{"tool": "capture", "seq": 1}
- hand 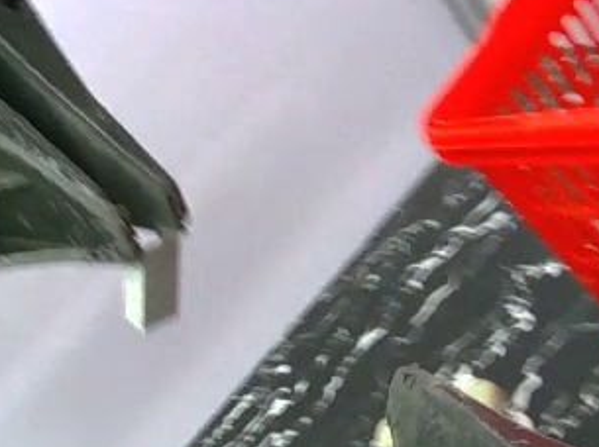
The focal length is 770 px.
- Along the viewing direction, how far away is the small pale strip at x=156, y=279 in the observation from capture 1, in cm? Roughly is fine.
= 19
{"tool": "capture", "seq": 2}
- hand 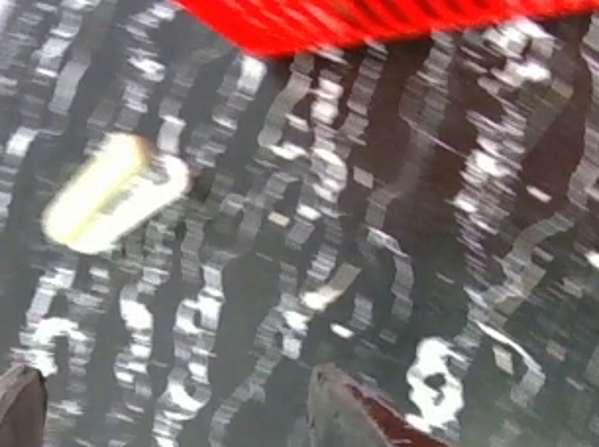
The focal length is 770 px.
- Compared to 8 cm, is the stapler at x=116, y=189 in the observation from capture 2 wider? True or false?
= False
